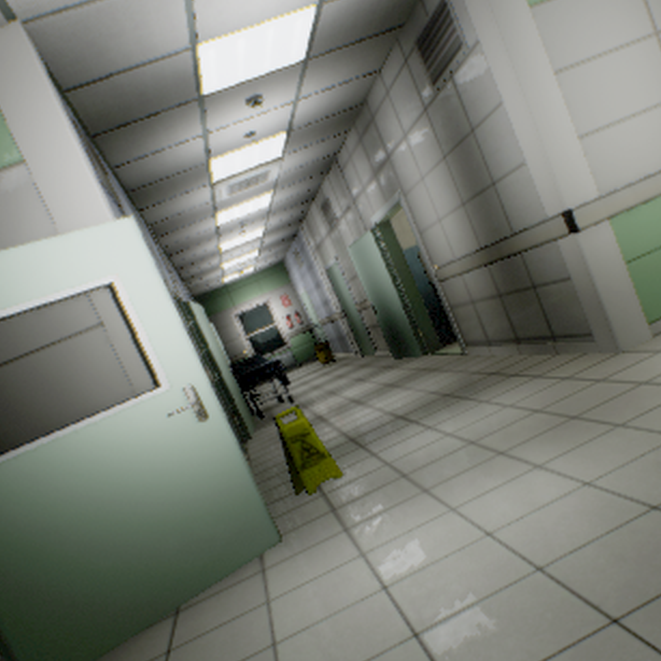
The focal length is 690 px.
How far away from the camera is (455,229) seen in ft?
24.1

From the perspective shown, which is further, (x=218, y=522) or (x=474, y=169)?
(x=474, y=169)

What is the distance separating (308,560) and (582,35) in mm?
4244

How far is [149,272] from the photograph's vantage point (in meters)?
3.94

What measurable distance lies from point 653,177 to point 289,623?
4.23 m

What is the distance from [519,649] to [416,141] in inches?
245

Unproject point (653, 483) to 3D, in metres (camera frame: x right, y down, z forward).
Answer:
(1.30, 0.62, 2.64)

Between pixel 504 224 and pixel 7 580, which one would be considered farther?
pixel 504 224

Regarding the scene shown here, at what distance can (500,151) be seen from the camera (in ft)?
18.8

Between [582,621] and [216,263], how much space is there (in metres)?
15.2

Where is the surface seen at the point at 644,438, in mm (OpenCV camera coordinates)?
(1512, 521, 3159)

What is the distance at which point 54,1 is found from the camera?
4.07 metres

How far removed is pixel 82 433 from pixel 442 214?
5.00 metres

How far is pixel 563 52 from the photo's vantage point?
515 cm

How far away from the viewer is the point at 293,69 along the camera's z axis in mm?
6525

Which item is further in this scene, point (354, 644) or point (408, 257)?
point (408, 257)

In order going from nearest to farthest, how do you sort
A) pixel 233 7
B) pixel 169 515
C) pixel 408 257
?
1. pixel 169 515
2. pixel 233 7
3. pixel 408 257

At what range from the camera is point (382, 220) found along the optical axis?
9855mm

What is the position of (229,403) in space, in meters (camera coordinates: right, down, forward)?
(-1.32, 1.02, 9.34)

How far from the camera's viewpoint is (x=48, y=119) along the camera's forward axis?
413 centimetres

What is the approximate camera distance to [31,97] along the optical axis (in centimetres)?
412

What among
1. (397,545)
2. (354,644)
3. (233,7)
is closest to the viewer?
(354,644)

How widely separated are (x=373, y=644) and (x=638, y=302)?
3775 mm
